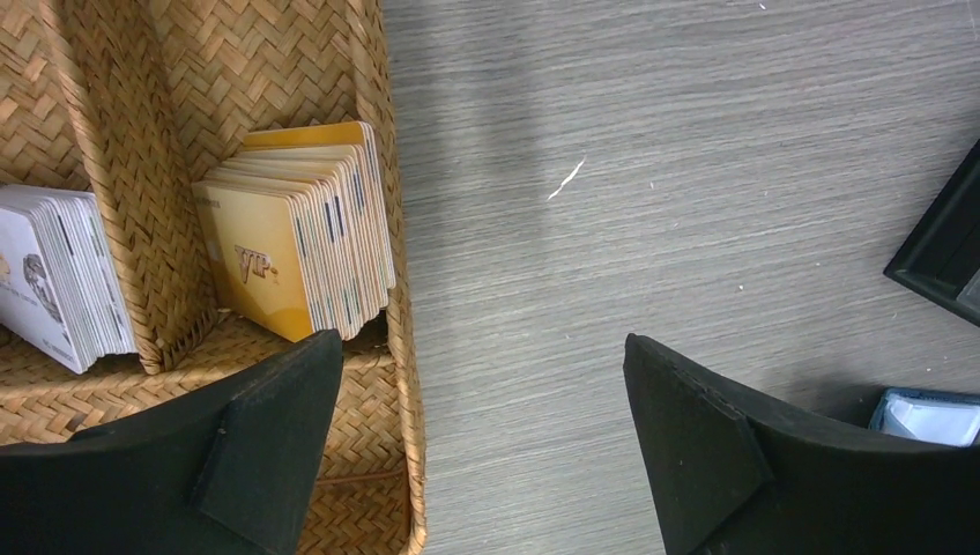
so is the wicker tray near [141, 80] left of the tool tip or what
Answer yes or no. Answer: Yes
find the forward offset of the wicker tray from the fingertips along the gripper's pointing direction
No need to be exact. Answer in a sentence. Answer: Along the gripper's pointing direction, the wicker tray lies ahead of the fingertips by 9cm.
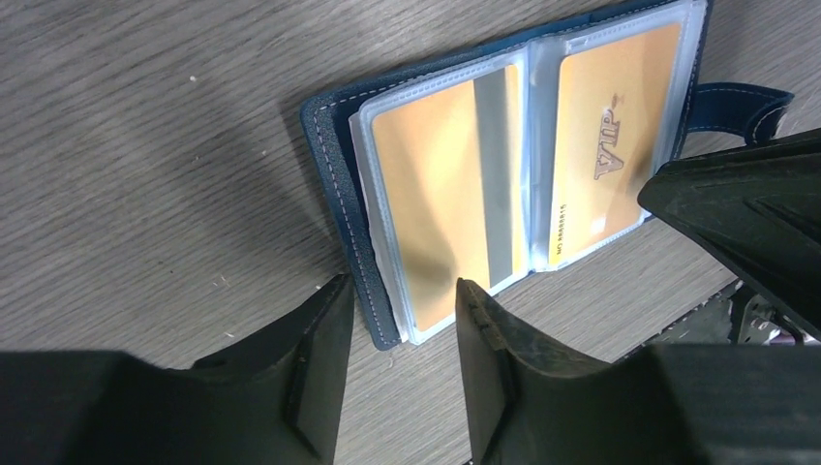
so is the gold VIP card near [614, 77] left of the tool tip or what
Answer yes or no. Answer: No
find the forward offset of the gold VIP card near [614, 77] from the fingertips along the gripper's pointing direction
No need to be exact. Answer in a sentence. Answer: Along the gripper's pointing direction, the gold VIP card near [614, 77] lies ahead of the fingertips by 5cm.
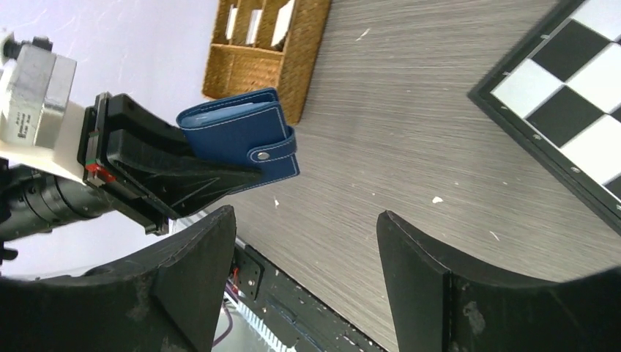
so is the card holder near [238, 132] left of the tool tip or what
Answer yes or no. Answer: Yes
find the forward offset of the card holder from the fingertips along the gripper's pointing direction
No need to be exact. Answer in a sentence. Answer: Along the gripper's pointing direction, the card holder lies ahead of the fingertips by 9cm.
